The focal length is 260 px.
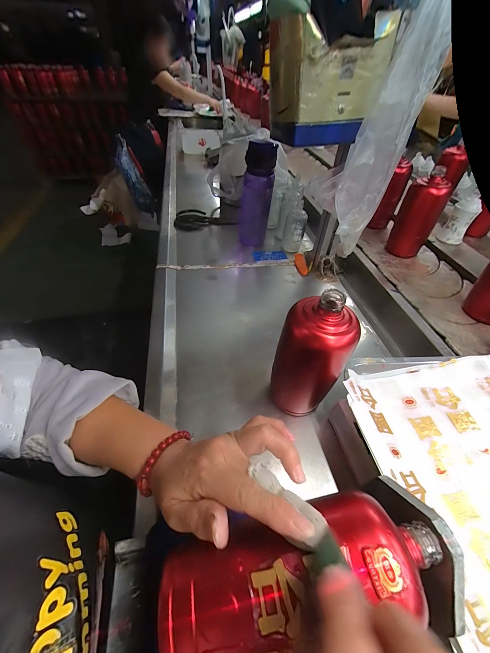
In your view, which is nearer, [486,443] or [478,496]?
[478,496]

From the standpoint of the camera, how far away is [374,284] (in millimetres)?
577

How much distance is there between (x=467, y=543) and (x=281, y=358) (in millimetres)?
247

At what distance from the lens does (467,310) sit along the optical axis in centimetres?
51.0

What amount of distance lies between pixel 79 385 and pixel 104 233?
2040 mm

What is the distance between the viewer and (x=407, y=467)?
284mm

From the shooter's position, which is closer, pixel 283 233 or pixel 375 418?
pixel 375 418

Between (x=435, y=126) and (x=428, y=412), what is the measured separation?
7.159ft

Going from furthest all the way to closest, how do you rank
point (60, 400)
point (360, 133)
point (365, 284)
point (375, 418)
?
point (365, 284)
point (360, 133)
point (375, 418)
point (60, 400)

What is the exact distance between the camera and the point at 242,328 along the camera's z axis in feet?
2.704

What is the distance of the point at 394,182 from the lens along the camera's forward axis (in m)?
0.661

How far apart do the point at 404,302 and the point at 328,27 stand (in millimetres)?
461

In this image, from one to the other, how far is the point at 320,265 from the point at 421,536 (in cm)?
54.0

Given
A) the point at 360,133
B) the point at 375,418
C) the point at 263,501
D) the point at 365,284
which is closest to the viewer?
the point at 263,501

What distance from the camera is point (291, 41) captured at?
13.66 inches

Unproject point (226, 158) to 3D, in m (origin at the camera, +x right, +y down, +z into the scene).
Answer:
(-0.052, -0.470, 0.727)

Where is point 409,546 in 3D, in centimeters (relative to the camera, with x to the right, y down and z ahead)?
(11.7, 15.7, 18.6)

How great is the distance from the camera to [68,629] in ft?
0.536

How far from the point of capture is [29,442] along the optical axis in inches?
10.20

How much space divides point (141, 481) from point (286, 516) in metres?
0.140

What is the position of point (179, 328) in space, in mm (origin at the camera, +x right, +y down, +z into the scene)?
(-195, 7, 782)

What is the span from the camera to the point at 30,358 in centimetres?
27.9

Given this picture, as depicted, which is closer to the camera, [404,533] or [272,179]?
[404,533]
